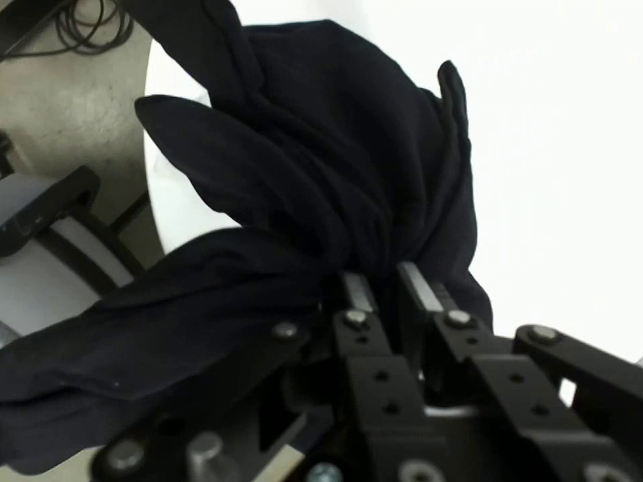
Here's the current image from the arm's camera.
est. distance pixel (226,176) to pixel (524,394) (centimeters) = 11.9
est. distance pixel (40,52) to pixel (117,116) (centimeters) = 23.0
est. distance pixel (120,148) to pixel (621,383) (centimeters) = 133.1
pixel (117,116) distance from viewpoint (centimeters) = 125.2
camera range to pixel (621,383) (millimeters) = 108
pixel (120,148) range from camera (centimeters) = 126.6
